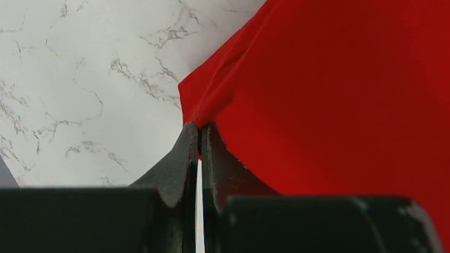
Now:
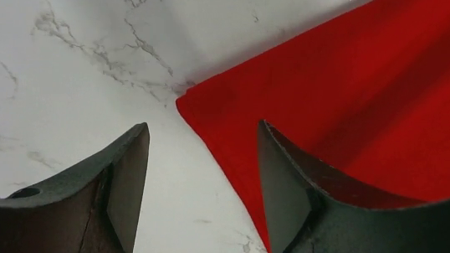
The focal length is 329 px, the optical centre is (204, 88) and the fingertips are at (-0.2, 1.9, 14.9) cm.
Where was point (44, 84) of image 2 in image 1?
[116, 104]
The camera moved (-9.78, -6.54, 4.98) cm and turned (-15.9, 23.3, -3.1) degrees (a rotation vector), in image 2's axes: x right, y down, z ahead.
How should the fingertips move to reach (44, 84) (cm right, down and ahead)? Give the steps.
Same point in image 1: (116, 104)
Lens distortion: small
With the camera's turn undone = (116, 104) rotated by (15.9, -23.3, 3.1) degrees = (-61, -8)
Shift in x = -61 − 44 = -105 px
Pixels from centre = -61 − 204 = -265 px
Depth = (focal length × move right − pixels from centre × move ahead) ÷ shift = (329 × (-9.78) − (-265) × 4.98) ÷ (-105) = (-3217.62 − (-1319.7)) ÷ (-105) = -1897.92 ÷ (-105) = 18.1 cm
Right of the camera = (x − centre x) × depth ÷ focal length = (44 − 204) × 18.1 ÷ 329 = -8.8 cm
Down from the camera = (y − centre y) × depth ÷ focal length = (84 − 88) × 18.1 ÷ 329 = -0.2 cm
From the fingertips = (right, down, depth) − fingertips = (-8.8, -0.2, 18.1) − (-0.2, 1.9, 14.9) = (-8.6, -2.1, 3.2) cm
Would the fingertips close on that exact spot? no
